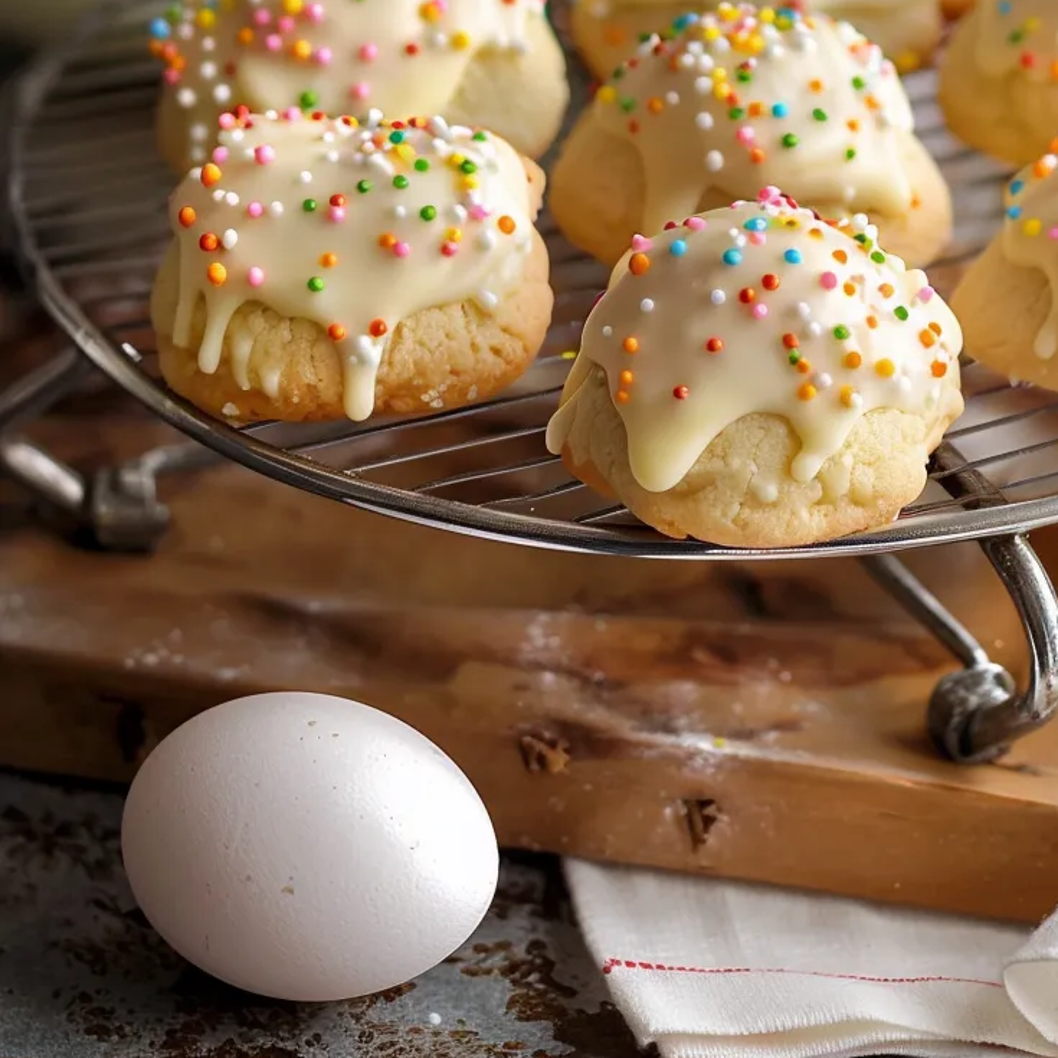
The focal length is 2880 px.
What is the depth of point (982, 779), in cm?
43.8
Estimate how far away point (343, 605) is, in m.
0.466
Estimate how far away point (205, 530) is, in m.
0.484
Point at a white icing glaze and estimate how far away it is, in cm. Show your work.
Pixel: (760, 336)
Edges: (575, 362), (949, 313)
Size in the image = sqrt((949 - 575)**2 + (362 - 313)**2) = 377 px
Real size ~ 5.4 cm
Distance from the camera = focal length * real size / size in the image = 2880 * 5.4 / 377 = 41.3 cm
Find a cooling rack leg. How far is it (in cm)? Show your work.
Pixel: (983, 683)
Edges: (983, 540), (1001, 753)
Size in the image = sqrt((1001 - 983)**2 + (753 - 540)**2) = 214 px
Real size ~ 3.2 cm
Distance from the camera = focal length * real size / size in the image = 2880 * 3.2 / 214 = 43.1 cm
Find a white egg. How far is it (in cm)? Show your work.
Pixel: (308, 845)
Edges: (123, 816), (494, 878)
Size in the image = sqrt((494 - 123)**2 + (878 - 816)**2) = 376 px
Real size ~ 5.2 cm
Distance from the camera = focal length * real size / size in the image = 2880 * 5.2 / 376 = 39.8 cm
